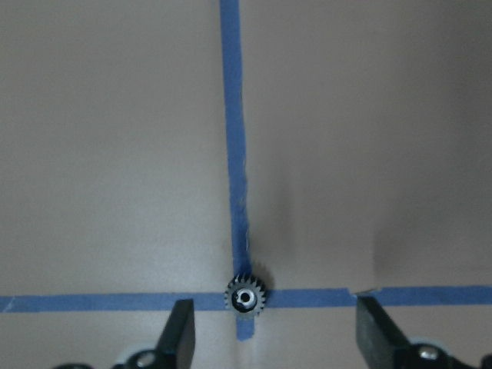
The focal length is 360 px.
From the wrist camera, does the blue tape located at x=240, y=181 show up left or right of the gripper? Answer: Left.
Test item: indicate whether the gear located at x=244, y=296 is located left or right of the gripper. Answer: Left.
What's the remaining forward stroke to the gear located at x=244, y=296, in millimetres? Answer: 26 mm.
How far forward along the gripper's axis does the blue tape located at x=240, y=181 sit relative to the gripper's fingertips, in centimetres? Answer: 3.5 cm.
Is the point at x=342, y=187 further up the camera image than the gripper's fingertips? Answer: Yes.
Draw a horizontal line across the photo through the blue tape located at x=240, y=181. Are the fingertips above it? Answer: No.
